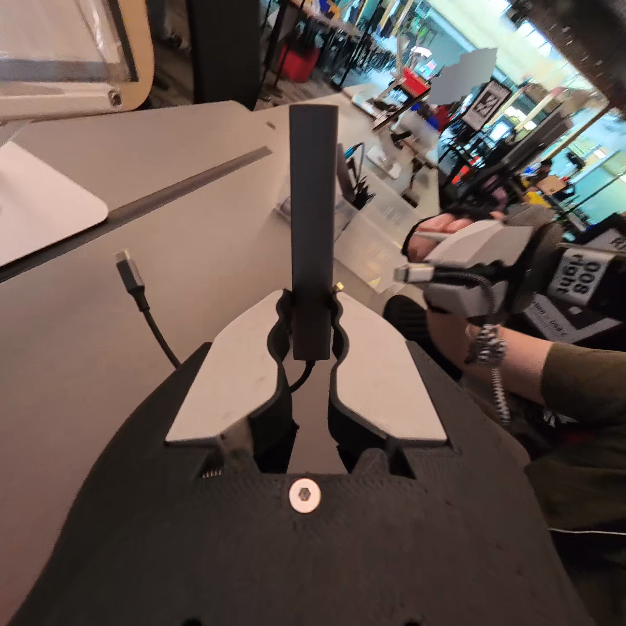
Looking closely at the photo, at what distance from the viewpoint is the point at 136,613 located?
0.123ft

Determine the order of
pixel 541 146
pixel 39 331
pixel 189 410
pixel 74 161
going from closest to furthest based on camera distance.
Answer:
1. pixel 189 410
2. pixel 39 331
3. pixel 74 161
4. pixel 541 146

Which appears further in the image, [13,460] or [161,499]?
[13,460]

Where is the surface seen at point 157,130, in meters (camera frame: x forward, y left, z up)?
(0.456, 0.270, 0.317)

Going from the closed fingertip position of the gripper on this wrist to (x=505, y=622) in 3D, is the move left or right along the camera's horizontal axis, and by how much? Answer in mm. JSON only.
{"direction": "right", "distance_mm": 27}

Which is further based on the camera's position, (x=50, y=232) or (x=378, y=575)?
(x=50, y=232)

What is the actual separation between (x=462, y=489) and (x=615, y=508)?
45.5 centimetres

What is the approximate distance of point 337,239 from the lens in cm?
48.4

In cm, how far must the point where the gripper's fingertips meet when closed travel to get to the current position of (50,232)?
30.4

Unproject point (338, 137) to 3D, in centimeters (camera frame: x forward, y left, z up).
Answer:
(107.5, -10.6, 71.9)

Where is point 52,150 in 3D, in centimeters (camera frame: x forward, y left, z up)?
(32.9, 32.6, 20.3)

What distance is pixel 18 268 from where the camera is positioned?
0.24m

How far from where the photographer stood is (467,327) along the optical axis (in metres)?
0.41

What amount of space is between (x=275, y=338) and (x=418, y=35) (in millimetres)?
6731

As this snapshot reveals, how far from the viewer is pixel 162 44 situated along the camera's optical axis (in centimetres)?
232.3

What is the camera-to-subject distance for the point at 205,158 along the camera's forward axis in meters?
0.48

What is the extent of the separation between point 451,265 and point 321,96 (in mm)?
5178

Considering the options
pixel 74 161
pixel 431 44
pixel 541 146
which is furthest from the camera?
pixel 431 44

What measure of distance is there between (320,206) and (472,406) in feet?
0.32

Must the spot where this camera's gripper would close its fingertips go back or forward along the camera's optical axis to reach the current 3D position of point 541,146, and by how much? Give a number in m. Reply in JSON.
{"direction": "forward", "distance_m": 1.316}

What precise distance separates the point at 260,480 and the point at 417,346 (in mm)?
65

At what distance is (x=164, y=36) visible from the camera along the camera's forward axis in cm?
228.6

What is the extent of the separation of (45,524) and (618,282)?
0.42 metres

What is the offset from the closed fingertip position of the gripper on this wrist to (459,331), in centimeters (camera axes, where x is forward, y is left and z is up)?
(27.0, -23.1, -3.8)

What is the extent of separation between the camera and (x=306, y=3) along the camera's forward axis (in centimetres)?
302.6

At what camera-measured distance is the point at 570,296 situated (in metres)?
0.21
